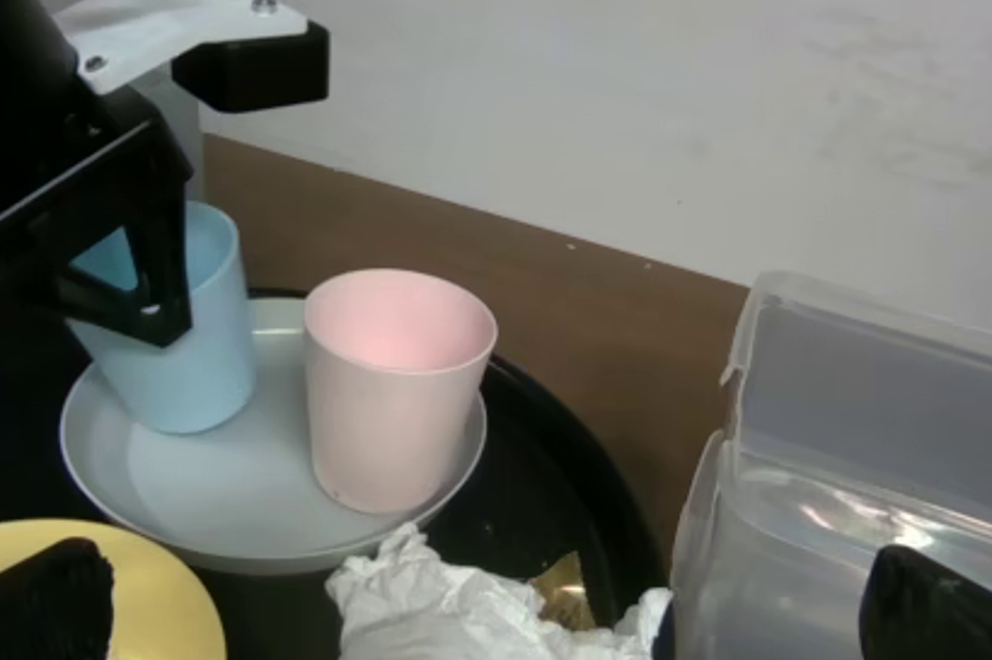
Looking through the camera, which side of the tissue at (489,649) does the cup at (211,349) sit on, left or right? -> left
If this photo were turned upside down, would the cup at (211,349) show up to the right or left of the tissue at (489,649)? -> right
